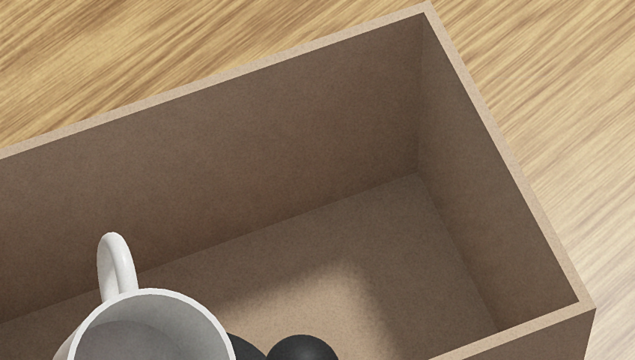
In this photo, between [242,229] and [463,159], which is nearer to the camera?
[463,159]

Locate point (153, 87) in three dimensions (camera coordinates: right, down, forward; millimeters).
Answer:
(-106, -60, 1117)

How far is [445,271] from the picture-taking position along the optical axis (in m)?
1.039

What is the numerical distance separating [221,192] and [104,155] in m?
0.099

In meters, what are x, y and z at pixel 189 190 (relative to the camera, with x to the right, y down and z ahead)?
(-0.073, 0.006, 0.988)

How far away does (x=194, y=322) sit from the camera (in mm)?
885

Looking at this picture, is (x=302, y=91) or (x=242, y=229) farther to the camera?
(x=242, y=229)

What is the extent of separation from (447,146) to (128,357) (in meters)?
0.215

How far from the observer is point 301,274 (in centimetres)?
104.1

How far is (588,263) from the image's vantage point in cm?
104.2

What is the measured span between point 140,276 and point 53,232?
0.090 m

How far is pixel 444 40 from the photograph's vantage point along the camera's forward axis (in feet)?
3.023

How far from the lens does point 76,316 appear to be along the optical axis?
3.382 ft

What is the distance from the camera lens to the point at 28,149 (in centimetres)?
89.4

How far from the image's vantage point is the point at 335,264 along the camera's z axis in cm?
104.4

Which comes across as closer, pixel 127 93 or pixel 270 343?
pixel 270 343

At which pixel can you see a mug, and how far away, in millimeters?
(142, 319), 930 millimeters

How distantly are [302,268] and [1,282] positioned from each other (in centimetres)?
17.9
